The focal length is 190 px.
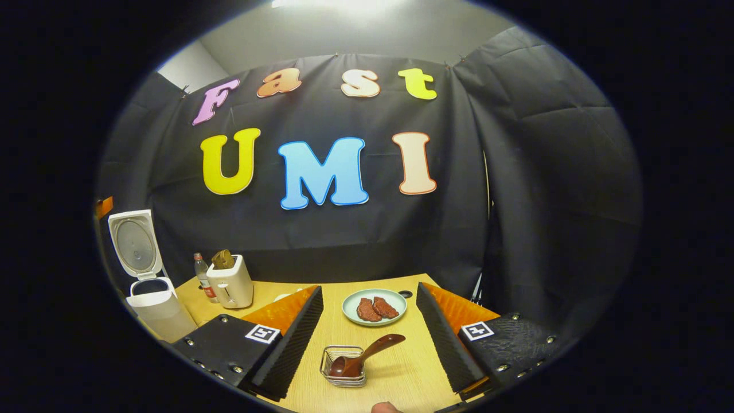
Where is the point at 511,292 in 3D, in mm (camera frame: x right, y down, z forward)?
(581, 378, 499)

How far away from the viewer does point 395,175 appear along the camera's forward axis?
70.5 centimetres

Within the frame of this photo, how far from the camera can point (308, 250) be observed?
668 millimetres

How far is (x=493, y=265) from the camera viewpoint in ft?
2.11

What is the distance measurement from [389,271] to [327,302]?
0.944 feet

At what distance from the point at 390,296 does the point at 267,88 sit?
3.810 feet

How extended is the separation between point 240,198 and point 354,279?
0.60 m

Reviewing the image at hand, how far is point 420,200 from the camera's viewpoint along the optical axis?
0.72 meters

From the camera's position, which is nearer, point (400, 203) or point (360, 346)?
point (360, 346)

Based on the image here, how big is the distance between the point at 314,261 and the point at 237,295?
34.2cm

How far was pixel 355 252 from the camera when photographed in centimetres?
69.1

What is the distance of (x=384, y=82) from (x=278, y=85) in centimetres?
53.1

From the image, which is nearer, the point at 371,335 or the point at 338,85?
the point at 371,335

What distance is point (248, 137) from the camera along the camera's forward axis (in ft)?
1.99

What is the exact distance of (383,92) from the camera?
701mm

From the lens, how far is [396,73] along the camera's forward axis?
2.356ft

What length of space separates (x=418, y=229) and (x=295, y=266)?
0.52m

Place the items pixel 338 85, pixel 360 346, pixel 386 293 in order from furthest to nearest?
1. pixel 338 85
2. pixel 386 293
3. pixel 360 346

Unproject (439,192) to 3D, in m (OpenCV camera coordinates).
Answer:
(0.301, -0.082, 0.728)

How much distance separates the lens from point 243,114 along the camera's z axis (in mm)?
599

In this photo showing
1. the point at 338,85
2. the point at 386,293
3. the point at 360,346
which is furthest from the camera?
the point at 338,85

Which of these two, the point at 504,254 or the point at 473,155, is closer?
the point at 504,254

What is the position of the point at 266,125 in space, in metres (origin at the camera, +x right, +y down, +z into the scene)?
(-0.431, -0.410, 0.625)
